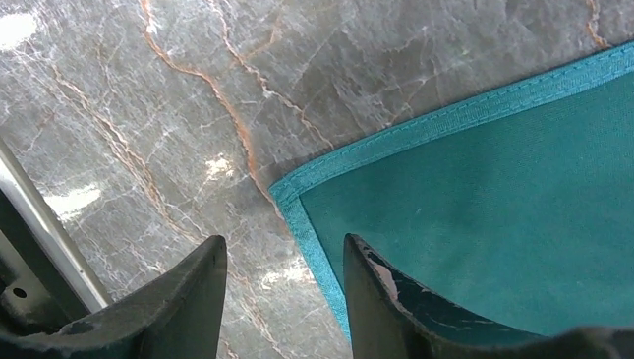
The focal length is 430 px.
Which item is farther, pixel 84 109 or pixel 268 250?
pixel 268 250

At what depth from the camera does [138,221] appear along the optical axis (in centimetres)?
16.4

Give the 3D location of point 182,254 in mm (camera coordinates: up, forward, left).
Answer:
(-31, 171, 56)

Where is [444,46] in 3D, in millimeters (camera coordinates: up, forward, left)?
(38, 126, -37)

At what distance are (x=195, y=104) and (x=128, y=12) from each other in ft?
0.110

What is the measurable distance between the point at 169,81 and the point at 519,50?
0.347 ft

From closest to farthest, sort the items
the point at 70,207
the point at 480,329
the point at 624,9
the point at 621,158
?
the point at 480,329 < the point at 624,9 < the point at 621,158 < the point at 70,207

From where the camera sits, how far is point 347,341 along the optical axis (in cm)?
18.9

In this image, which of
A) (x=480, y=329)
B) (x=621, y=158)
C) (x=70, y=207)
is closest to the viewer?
(x=480, y=329)

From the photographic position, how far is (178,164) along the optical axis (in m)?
0.150

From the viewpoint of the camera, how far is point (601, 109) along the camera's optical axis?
0.132 metres

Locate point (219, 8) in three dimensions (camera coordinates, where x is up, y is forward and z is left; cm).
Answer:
(5.0, 12.4, 2.9)

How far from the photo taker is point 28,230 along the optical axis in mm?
171

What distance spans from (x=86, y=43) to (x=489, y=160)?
0.443ft

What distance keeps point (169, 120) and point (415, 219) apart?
0.093 meters

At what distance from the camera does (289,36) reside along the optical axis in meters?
0.127

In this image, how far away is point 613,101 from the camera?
13.1cm

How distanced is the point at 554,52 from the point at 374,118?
53 mm

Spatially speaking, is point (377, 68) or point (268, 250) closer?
point (377, 68)

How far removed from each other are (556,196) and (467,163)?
0.108 feet

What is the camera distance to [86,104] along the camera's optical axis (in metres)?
0.141

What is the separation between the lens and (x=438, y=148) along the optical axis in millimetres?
141

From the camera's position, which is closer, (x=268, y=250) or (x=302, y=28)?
(x=302, y=28)
